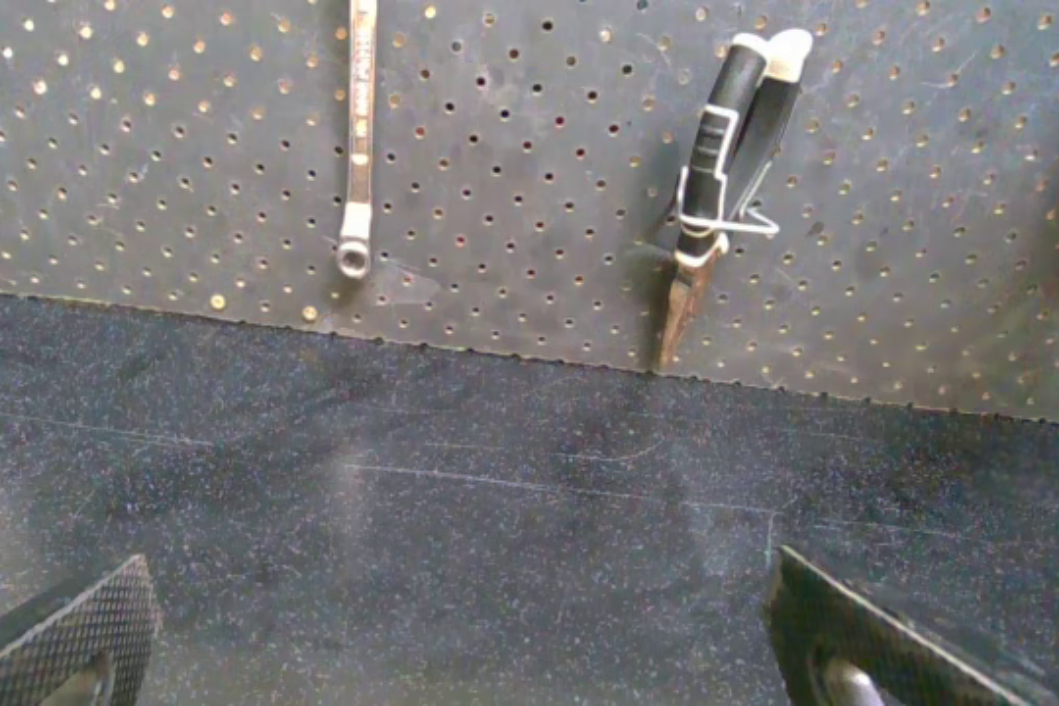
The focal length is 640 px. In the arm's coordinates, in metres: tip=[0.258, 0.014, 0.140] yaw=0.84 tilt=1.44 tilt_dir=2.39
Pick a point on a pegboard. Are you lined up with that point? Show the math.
Pegboard: at (91, 146)
Where the gripper would land, going straight down: below the image
Gap right in the image ≈ -0.188 m
Gap up in the image ≈ 0.247 m
Image right, in the arm's axes = (cos(yaw), sin(yaw)) = (cos(0.84), sin(0.84)) = (0.667, 0.745)
Image up, in the arm's axes = (-sin(yaw), cos(yaw)) = (-0.745, 0.667)
Move = gap right * image right + gap up * image up = -0.188 * (0.667, 0.745) + 0.247 * (-0.745, 0.667) = (-0.309, 0.025) m
Target = tip + move = (0.258, 0.014) + (-0.309, 0.025) = (-0.051, 0.039) m
Length of the move = sqrt((-0.309)^2 + 0.025^2) = 0.310 m
Lined up (within 0.02 m)? 0.310 >= 0.02, so no
